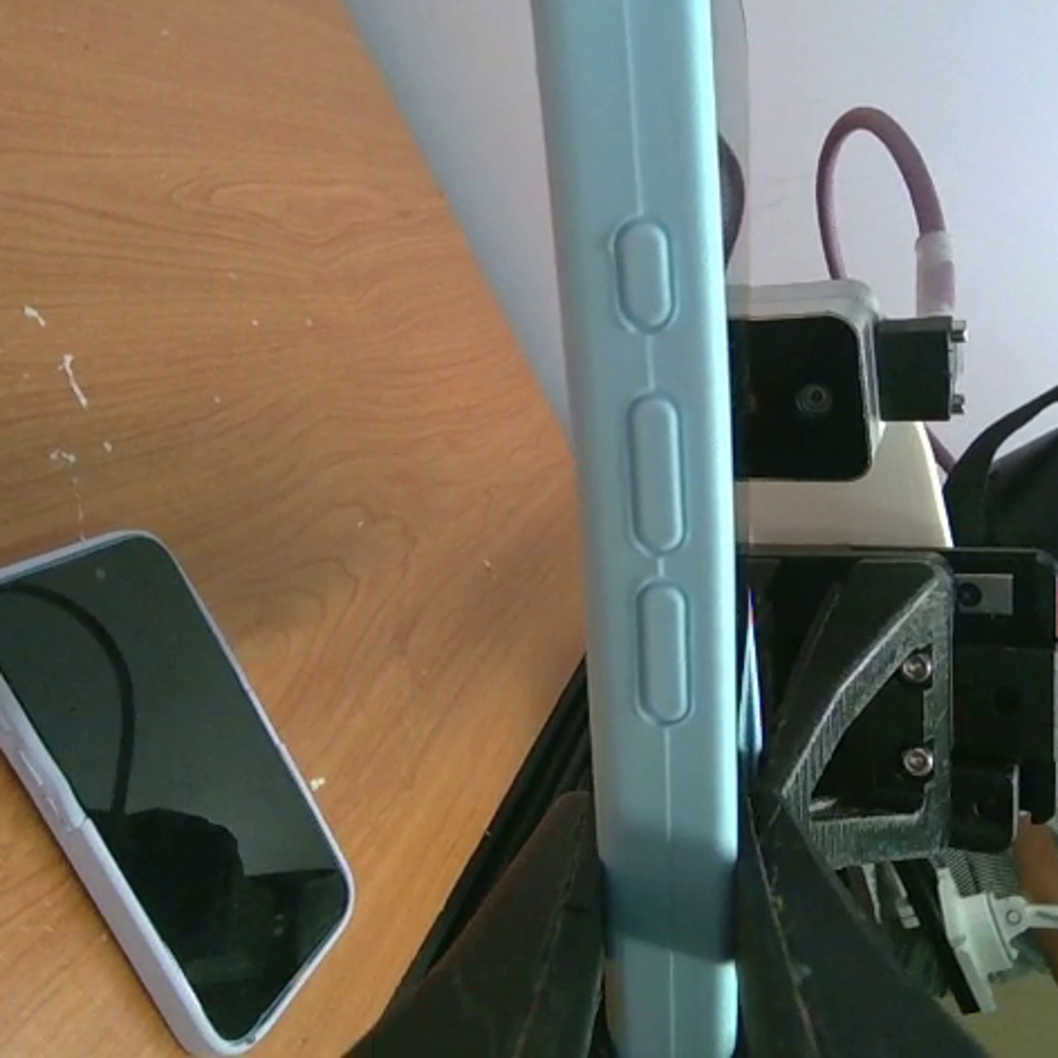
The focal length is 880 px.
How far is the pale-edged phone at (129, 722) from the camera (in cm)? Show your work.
Physical span ~ 15.1 cm
Endpoints: (30, 561), (295, 990)
Span in pixels = sqrt((295 - 30)**2 + (990 - 561)**2) = 504 px
Distance from the camera = focal length * physical span / span in pixels = 880 * 15.1 / 504 = 26.4 cm
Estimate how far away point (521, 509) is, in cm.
59.0
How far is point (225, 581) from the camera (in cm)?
32.5
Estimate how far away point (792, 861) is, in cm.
7.3
